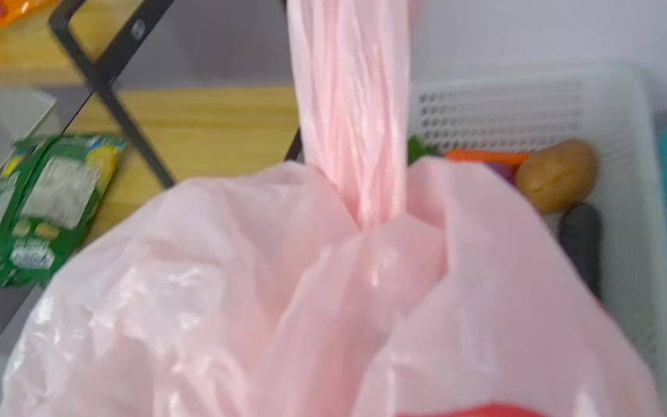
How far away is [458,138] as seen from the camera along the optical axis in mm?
597

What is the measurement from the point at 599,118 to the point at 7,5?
0.499 m

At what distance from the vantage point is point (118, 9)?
303 millimetres

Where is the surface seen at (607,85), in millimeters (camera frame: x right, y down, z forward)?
(266, -108, 515)

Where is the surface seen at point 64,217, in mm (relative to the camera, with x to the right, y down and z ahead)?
(-229, 9, 460)

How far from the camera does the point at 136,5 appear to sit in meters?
0.301

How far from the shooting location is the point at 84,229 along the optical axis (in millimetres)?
468

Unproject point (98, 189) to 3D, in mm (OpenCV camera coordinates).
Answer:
(-211, -14, 486)

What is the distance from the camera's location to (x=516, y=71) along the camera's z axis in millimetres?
549

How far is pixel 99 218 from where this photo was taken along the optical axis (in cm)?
48.4

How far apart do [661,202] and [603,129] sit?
5.56 inches

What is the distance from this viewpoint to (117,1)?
0.310 m

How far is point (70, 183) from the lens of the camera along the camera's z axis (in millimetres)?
475

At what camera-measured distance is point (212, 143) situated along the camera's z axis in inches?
19.67
